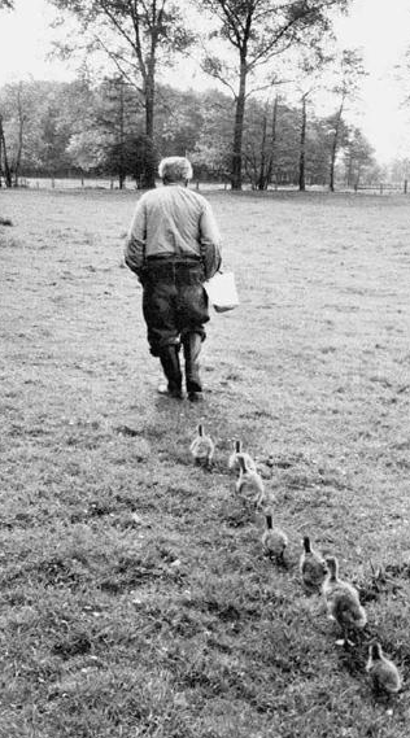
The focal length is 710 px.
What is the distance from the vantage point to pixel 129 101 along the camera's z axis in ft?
184

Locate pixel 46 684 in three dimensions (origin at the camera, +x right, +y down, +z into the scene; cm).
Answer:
(-99, 197, 447)

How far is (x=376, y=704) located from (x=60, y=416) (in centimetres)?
569

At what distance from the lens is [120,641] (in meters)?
4.90

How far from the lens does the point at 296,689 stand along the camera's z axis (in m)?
4.47

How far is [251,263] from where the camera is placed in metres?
23.0

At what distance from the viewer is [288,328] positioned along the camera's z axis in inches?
589

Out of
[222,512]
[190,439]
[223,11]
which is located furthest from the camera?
[223,11]

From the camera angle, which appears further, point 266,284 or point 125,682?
point 266,284

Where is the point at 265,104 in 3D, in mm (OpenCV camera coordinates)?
(5882, -25799, 68555)

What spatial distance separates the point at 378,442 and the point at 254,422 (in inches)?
62.6

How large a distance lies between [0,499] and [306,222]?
29806 millimetres

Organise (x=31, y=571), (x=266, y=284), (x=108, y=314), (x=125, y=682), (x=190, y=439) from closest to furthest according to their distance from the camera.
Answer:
1. (x=125, y=682)
2. (x=31, y=571)
3. (x=190, y=439)
4. (x=108, y=314)
5. (x=266, y=284)

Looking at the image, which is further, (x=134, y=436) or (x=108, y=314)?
(x=108, y=314)

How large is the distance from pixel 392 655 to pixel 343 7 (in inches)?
2082

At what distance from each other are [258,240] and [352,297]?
9.94 meters

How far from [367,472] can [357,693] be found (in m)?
3.56

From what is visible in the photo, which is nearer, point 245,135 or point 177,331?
point 177,331

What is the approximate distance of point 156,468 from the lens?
7595 mm

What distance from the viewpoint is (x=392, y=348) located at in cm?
1364

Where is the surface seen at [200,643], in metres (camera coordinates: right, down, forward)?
(-0.03, 1.88, 4.86)

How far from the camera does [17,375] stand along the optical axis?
419 inches

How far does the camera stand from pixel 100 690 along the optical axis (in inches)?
174
